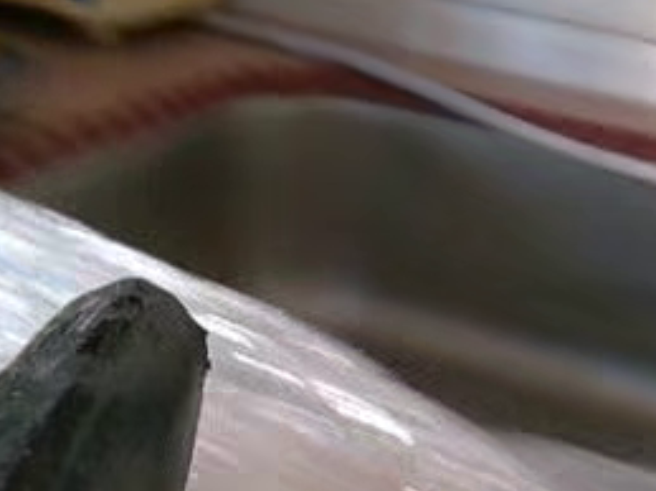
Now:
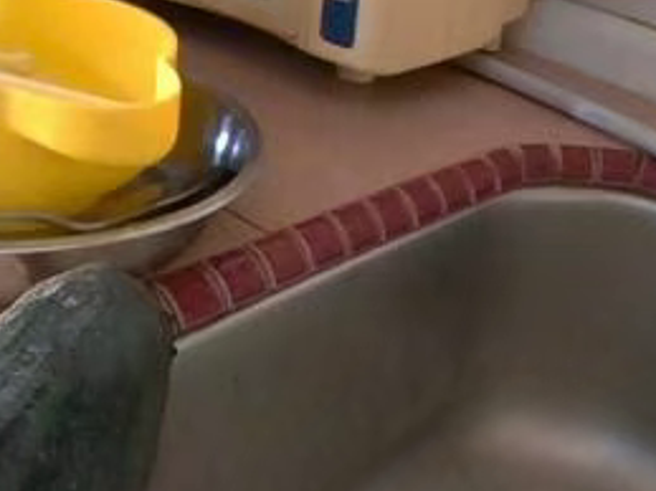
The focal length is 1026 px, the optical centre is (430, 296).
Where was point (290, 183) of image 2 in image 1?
[56, 99]
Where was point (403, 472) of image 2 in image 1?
hidden
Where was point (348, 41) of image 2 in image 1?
out of view
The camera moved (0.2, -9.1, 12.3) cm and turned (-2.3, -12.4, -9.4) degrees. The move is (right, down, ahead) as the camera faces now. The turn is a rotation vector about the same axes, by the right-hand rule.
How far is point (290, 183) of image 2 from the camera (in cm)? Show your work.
In image 1: (56, 99)
Lens distortion: small
Corrected for the turn = (56, 99) rotated by (2.3, 12.4, 9.4) degrees = (328, 28)
Shift in y = 28 - 183 = -155 px
Pixels from centre = 28 - 296 = -268 px
Depth = (focal length * move down - pixels from centre * move ahead) / shift = (1026 * (-9.1) - (-268) * 12.3) / (-155) = (-9336.6 - (-3296.4)) / (-155) = -6040.2 / (-155) = 39.0 cm
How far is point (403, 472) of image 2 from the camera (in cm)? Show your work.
In image 1: hidden, so can't triangulate
Estimated depth ≈ 46.7 cm
